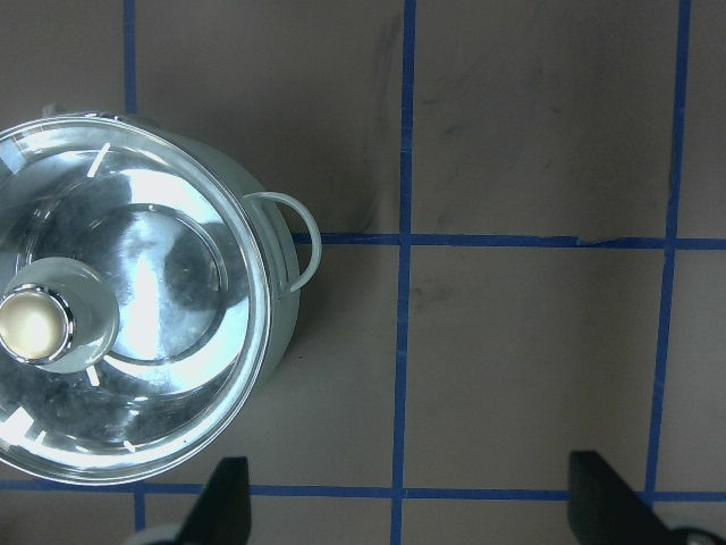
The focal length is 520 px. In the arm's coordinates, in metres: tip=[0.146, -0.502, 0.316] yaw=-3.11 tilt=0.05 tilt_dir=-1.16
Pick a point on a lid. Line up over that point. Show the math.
Lid: pixel (102, 193)
Going straight down, the gripper lands at: (386, 319)
Offset right in the picture: about -0.216 m
Offset up in the picture: about 0.109 m
Picture right, in the arm's axes = (cos(yaw), sin(yaw)) = (cos(-3.11), sin(-3.11)) = (-1.000, -0.032)
Picture up, in the arm's axes = (-sin(yaw), cos(yaw)) = (0.032, -1.000)
Move = offset right * picture right + offset up * picture up = -0.216 * (-1.000, -0.032) + 0.109 * (0.032, -1.000) = (0.219, -0.102) m
Goal = tip + move = (0.146, -0.502) + (0.219, -0.102) = (0.365, -0.604) m
Length of the move = sqrt(0.219^2 + (-0.102)^2) = 0.242 m
Lined up before the move (within 0.02 m)? 0.242 >= 0.02, so no
